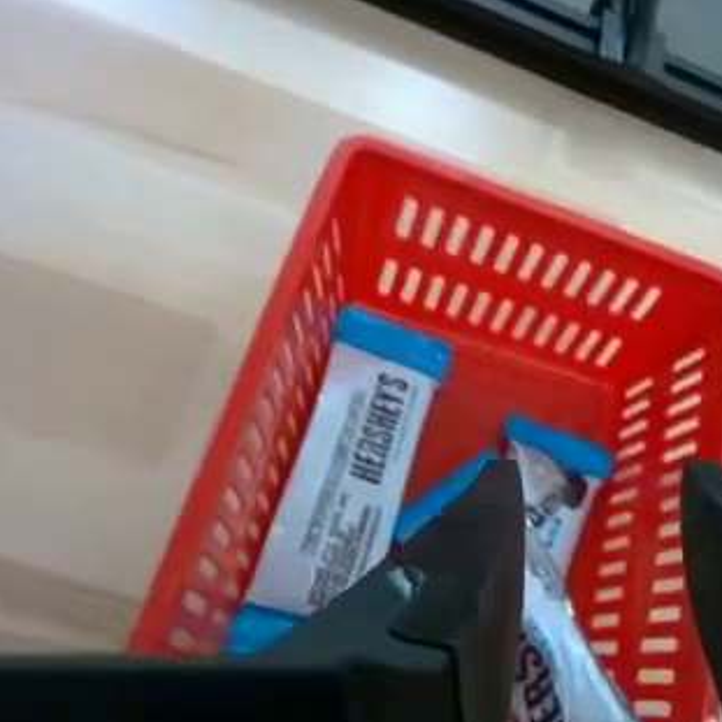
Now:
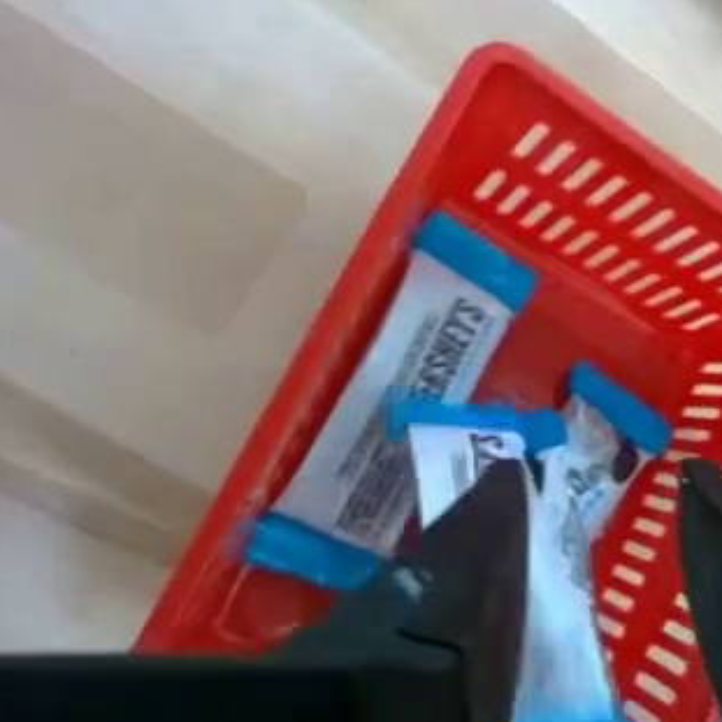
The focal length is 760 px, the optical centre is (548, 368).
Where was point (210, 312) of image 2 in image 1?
[151, 445]
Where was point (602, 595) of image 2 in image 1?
[585, 620]
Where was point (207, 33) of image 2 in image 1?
[109, 217]
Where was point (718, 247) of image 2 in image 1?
[593, 267]
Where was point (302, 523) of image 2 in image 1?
[276, 610]
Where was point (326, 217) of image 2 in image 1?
[244, 341]
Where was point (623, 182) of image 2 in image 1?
[493, 231]
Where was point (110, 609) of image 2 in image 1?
out of view
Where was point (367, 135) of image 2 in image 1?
[267, 267]
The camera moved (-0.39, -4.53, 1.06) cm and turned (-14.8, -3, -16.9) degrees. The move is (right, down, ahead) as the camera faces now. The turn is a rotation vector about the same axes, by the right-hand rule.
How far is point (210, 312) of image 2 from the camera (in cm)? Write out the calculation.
In image 1: (151, 445)
Lens distortion: small
With the camera's turn undone = (151, 445) rotated by (14.8, 3, 16.9) degrees = (214, 137)
Parallax in y = 137 - 312 = -175 px
Pixels from centre = 137 - 368 = -231 px
Depth = (focal length * move down - pixels from centre * move ahead) / parallax = (760 * (-4.53) - (-231) * 1.06) / (-175) = (-3442.8 - (-244.86)) / (-175) = -3197.94 / (-175) = 18.3 cm
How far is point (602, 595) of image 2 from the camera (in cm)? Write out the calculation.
In image 1: (585, 620)
Lens distortion: small
With the camera's turn undone = (585, 620) rotated by (14.8, 3, 16.9) degrees = (578, 423)
Parallax in y = 423 - 595 = -172 px
Pixels from centre = 423 - 368 = 55 px
Depth = (focal length * move down - pixels from centre * move ahead) / parallax = (760 * (-4.53) - 55 * 1.06) / (-172) = (-3442.8 - 58.3) / (-172) = -3501.1 / (-172) = 20.4 cm
